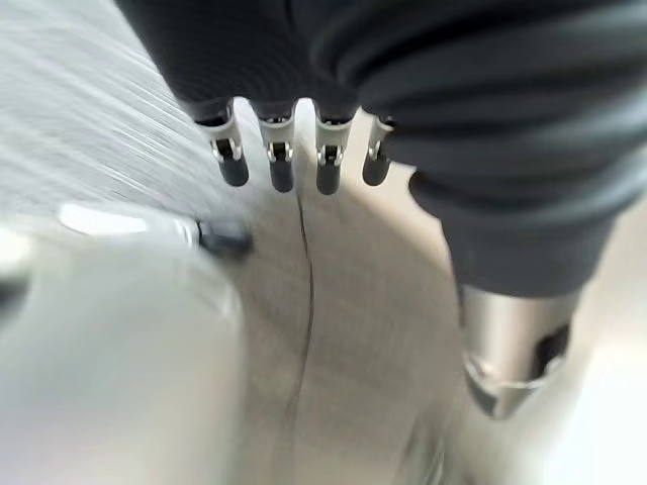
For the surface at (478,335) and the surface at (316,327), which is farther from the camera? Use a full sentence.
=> Measured from the camera, the farther of the surface at (478,335) and the surface at (316,327) is the surface at (316,327).
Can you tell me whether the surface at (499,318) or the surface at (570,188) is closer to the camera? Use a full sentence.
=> Looking at the surface at (499,318) and the surface at (570,188), what sits nearer the lens is the surface at (570,188).
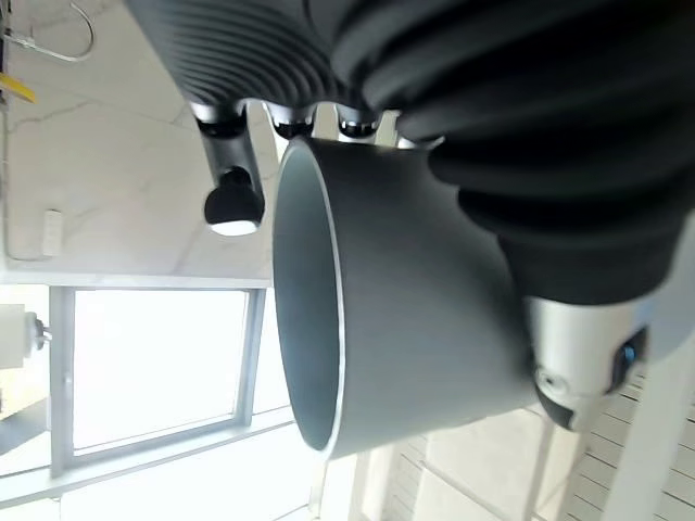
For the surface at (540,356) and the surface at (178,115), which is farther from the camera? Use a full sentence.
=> Measured from the camera, the farther of the surface at (540,356) and the surface at (178,115) is the surface at (178,115).
